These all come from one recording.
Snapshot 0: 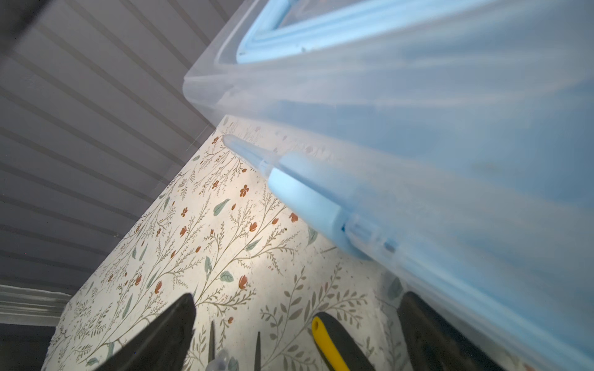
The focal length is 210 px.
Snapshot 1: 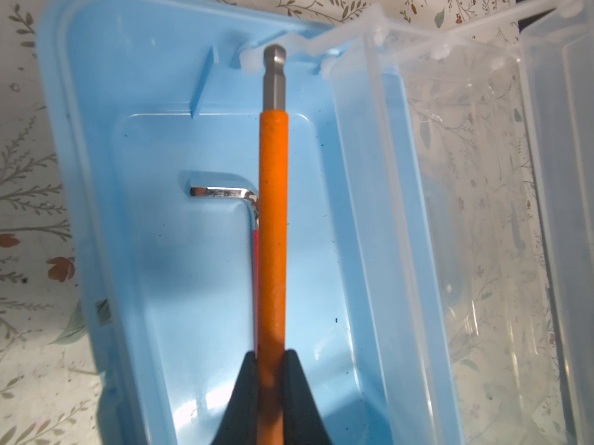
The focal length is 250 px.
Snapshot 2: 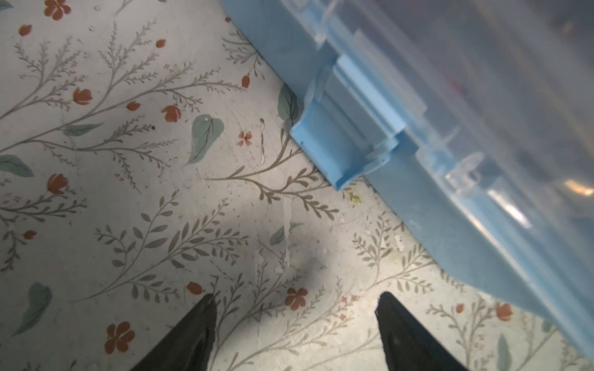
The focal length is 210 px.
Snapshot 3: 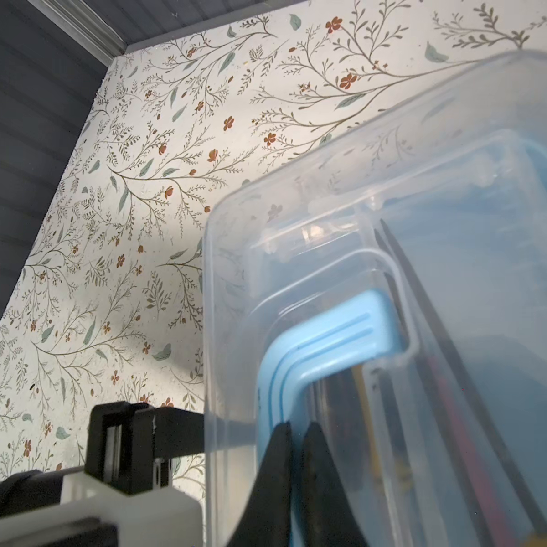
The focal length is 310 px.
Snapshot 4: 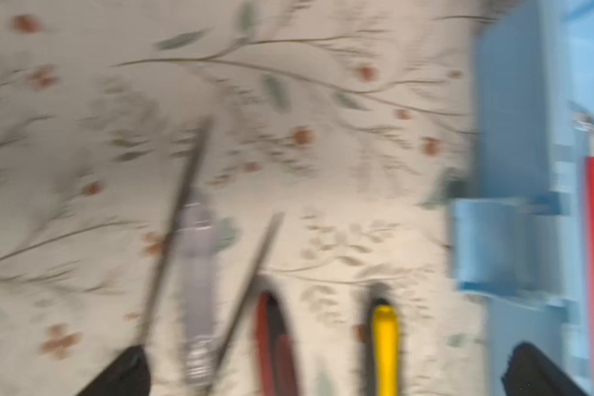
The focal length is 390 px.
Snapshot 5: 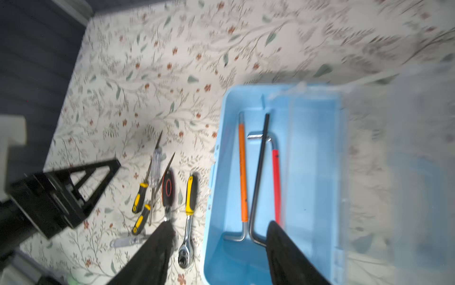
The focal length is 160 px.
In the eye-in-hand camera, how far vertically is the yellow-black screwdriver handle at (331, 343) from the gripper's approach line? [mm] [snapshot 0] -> 41 down
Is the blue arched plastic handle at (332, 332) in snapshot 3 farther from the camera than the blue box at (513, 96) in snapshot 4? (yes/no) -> no
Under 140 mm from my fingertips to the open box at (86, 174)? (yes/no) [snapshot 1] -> yes
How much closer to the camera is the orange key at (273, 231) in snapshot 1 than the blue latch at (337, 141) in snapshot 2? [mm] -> 29
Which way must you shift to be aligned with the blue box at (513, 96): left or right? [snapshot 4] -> right
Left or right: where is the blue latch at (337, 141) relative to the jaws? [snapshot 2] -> right
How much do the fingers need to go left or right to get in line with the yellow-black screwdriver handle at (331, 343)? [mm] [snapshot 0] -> 20 to the right
